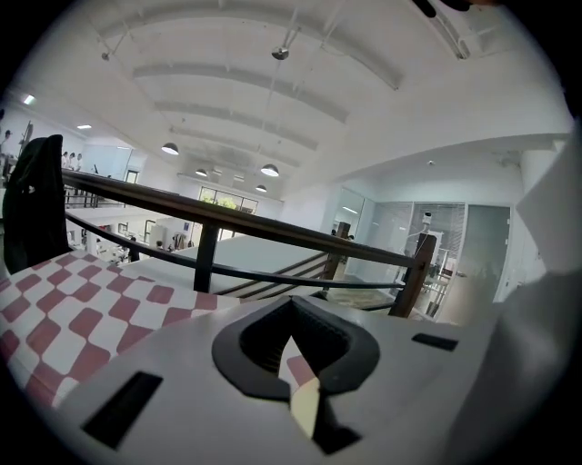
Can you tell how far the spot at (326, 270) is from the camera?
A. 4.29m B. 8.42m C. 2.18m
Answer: C
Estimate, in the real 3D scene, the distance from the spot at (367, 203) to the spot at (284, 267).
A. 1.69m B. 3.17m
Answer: B
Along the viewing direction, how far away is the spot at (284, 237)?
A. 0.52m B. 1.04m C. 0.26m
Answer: A
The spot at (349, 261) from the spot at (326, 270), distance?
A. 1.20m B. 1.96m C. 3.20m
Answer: B
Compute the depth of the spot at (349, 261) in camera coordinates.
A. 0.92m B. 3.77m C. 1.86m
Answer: B
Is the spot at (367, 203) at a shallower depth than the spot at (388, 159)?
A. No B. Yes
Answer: A
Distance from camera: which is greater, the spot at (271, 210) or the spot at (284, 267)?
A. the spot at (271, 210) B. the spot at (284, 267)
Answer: A
